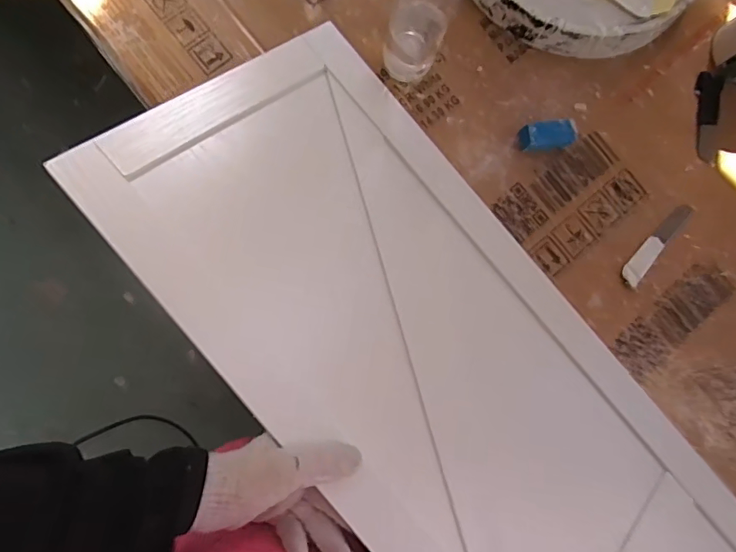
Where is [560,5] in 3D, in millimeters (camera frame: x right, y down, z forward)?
(207, -291, 526)

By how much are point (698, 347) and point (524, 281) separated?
8.83 inches

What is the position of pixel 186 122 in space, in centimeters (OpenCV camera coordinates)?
(-15.5, -13.1, 42.7)

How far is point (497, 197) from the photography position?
0.522 meters

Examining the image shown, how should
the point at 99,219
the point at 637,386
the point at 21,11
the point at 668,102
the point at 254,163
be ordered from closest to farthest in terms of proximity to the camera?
1. the point at 99,219
2. the point at 254,163
3. the point at 637,386
4. the point at 668,102
5. the point at 21,11

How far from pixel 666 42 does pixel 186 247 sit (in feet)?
1.919

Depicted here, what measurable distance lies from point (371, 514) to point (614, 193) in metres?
0.421

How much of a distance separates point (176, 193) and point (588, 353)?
0.419 meters

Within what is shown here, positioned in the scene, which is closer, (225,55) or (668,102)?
(225,55)

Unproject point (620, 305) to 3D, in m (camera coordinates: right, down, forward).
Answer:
(0.270, 0.032, 0.524)

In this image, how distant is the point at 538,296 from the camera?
1.617 ft

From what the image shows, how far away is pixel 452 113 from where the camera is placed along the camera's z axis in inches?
20.72

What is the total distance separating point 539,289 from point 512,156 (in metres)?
0.147

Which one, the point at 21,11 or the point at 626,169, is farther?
the point at 21,11

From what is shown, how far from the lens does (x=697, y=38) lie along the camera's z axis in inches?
22.95

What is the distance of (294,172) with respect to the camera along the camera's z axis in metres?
0.461

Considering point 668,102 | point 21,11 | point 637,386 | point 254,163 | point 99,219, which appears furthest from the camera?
point 21,11

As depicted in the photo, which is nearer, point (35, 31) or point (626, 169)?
point (626, 169)

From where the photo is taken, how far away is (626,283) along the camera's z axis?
52.9cm

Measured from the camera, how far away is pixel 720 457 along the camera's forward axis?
20.94 inches

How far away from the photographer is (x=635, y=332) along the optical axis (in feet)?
1.737

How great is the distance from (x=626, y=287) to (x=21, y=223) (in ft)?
4.375

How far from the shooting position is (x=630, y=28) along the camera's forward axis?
520mm
